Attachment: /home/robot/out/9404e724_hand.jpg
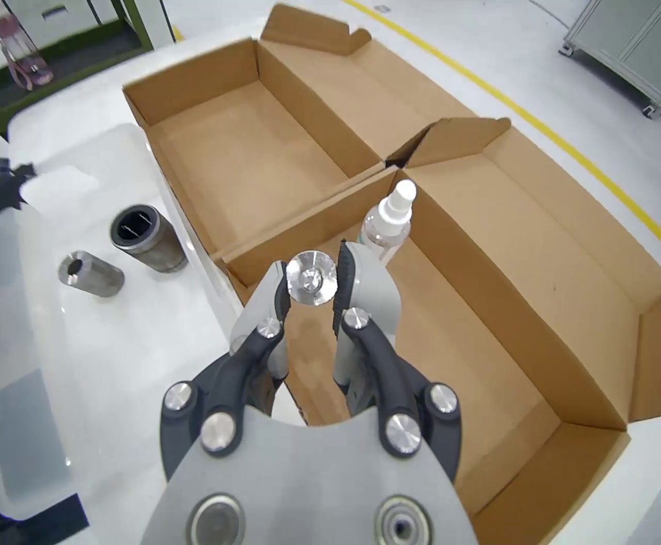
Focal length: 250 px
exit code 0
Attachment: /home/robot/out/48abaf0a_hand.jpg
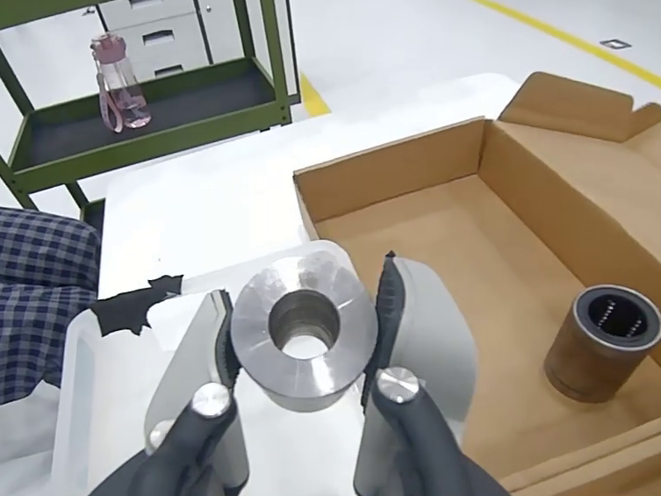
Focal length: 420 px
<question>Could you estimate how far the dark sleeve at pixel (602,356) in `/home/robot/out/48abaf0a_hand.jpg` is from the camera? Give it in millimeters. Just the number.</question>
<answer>249</answer>
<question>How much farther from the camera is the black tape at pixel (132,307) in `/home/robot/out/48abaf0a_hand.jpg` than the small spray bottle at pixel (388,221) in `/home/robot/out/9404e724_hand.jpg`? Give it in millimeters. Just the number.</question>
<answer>104</answer>
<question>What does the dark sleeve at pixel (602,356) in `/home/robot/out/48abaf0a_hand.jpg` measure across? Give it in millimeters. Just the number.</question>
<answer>53</answer>
